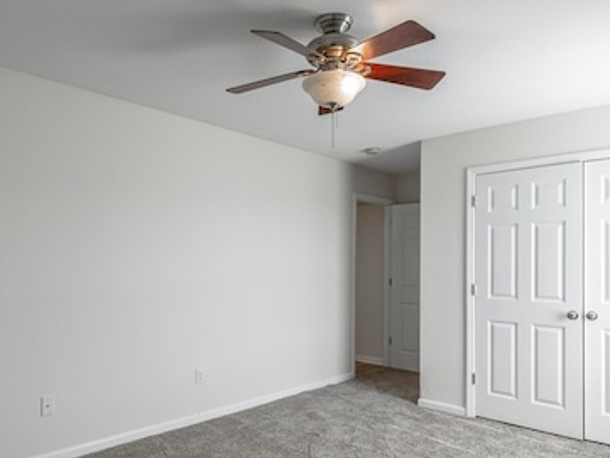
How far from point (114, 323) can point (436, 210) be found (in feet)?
9.49

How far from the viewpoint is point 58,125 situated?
305 cm

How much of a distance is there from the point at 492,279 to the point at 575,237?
0.67 meters

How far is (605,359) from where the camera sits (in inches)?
146

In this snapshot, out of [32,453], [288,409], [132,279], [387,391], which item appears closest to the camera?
[32,453]

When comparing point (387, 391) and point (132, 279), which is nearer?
point (132, 279)

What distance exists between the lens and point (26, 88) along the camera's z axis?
290 cm

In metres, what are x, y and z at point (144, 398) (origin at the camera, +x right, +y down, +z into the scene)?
(-1.17, 1.23, 3.42)

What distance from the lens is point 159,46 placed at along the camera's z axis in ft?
8.60

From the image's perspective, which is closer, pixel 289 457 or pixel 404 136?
pixel 289 457

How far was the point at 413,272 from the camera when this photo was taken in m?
6.08

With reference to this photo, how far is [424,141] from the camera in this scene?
4.62m

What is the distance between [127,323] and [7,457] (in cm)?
108

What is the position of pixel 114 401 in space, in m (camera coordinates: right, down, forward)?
(-1.32, 1.19, 3.22)

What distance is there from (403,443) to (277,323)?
1.60 meters

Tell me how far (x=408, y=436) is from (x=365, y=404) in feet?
2.75

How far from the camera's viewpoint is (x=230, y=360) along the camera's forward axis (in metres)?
4.12

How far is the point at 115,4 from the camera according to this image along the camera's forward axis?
219cm

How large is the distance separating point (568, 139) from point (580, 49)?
1.22 meters

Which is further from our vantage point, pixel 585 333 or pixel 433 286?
pixel 433 286

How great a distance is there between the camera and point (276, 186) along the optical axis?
4.70 meters

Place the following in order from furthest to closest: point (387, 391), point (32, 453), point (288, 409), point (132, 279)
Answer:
point (387, 391), point (288, 409), point (132, 279), point (32, 453)

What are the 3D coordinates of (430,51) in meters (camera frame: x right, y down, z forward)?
(0.65, -0.93, 2.79)
